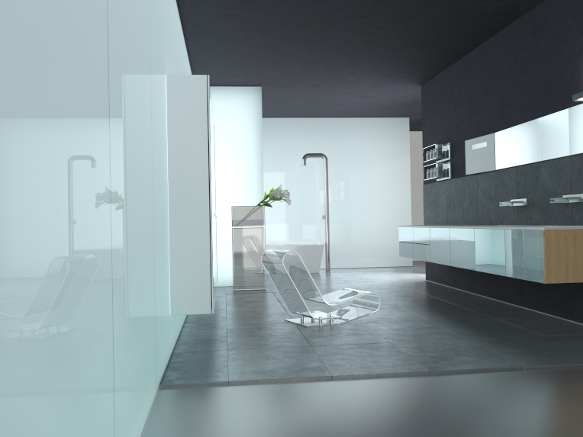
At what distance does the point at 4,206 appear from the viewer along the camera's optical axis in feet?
5.19

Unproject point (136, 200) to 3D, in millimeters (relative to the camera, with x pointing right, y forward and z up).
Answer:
(-904, 3983, 103)

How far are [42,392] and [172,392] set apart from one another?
3146 millimetres

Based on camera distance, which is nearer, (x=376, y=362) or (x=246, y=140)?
(x=376, y=362)

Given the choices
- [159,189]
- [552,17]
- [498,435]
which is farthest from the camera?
[552,17]

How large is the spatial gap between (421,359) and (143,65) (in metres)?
3.28

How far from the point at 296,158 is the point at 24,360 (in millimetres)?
15162

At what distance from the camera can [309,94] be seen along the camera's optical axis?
1375cm

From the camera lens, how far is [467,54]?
10618 mm

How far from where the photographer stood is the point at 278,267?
7655 mm

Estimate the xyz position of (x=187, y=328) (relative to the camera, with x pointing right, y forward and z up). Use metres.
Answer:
(-1.19, 7.78, -1.26)

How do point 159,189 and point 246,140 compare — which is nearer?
point 159,189

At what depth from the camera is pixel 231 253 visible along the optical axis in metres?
12.7

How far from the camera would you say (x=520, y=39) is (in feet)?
28.6

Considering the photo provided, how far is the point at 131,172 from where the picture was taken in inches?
149

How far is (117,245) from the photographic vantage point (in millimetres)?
3240

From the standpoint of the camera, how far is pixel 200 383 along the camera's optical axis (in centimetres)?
510

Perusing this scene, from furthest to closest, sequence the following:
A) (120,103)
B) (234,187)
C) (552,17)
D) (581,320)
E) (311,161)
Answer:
(311,161)
(234,187)
(552,17)
(581,320)
(120,103)

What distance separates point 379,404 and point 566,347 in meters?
2.53

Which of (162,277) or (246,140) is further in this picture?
(246,140)

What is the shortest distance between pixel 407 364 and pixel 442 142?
7.11 meters

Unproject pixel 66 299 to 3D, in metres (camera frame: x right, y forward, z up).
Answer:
(-0.71, 2.17, -0.26)

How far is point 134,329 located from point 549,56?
6.27m
